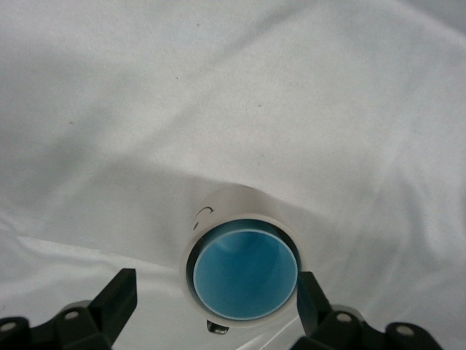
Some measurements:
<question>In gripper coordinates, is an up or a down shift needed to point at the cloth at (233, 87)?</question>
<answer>You'd move up.</answer>
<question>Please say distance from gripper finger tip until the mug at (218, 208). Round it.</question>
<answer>That's about 7 centimetres.</answer>
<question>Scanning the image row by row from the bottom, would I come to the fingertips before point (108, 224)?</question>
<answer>Yes.</answer>
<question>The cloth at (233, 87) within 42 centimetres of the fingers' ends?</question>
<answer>Yes.</answer>
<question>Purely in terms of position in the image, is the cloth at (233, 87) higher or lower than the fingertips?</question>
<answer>In the image, the cloth at (233, 87) appears higher than the fingertips.</answer>
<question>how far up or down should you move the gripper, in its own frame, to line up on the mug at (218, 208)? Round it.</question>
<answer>You'd move 3 centimetres up.</answer>
